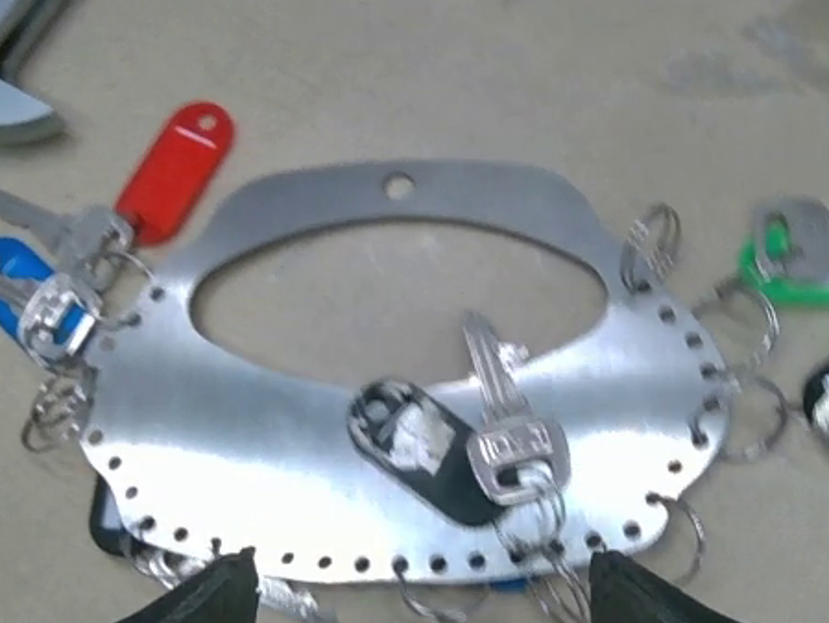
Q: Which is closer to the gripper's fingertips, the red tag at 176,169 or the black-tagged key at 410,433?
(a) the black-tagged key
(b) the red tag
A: a
